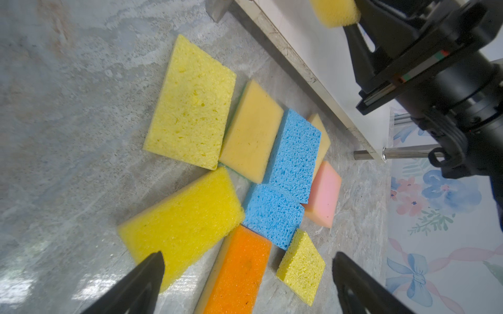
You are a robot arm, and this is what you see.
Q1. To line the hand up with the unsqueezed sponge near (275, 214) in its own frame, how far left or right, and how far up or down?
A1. The alignment correction needed for the unsqueezed sponge near (275, 214) in the tool frame is 4 cm right and 10 cm down.

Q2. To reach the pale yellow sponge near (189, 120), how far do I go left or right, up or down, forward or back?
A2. It's 6 cm left, 4 cm up and 13 cm forward.

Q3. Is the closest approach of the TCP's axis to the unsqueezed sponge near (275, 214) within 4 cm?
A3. No.

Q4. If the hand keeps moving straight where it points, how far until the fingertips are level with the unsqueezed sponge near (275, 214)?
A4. About 14 cm.

